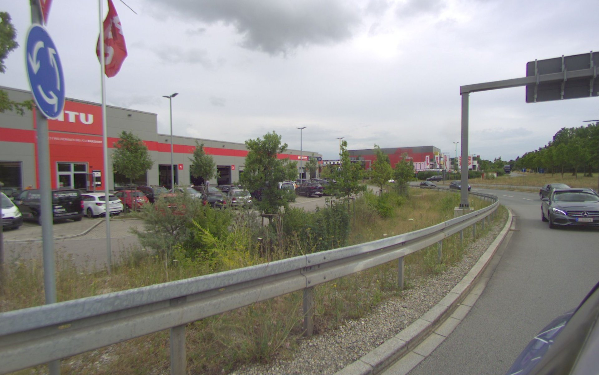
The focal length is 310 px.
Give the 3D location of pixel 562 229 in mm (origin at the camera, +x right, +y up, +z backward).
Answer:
(9201, -1519, -10696)

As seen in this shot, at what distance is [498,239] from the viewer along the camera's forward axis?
8224 mm

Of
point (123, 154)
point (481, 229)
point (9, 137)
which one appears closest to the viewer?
point (481, 229)

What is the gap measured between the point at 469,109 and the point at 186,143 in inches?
1311

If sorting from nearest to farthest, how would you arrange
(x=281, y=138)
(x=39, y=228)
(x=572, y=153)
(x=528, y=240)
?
(x=528, y=240)
(x=281, y=138)
(x=39, y=228)
(x=572, y=153)

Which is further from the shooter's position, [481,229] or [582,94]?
[582,94]

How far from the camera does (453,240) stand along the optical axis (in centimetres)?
798

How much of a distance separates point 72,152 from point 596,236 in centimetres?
3492

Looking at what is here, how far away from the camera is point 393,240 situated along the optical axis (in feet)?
63.9

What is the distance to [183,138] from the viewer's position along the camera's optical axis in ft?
131

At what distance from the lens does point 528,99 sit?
53.9 feet

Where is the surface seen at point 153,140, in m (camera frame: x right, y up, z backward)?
(-16.10, 4.72, -35.16)

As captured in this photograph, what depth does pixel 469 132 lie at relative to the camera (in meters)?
17.3

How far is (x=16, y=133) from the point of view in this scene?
80.6ft

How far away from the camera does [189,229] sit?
353 inches

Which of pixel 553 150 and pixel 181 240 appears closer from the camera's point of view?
pixel 181 240

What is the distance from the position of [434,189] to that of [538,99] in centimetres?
3751

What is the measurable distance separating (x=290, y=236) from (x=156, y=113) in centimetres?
2823

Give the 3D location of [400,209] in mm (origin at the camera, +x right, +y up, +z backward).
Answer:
(10566, -2522, -31320)

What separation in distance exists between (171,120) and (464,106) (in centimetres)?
1888

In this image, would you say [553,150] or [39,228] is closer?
[39,228]

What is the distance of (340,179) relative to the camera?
71.3ft

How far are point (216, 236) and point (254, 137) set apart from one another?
18.4 ft
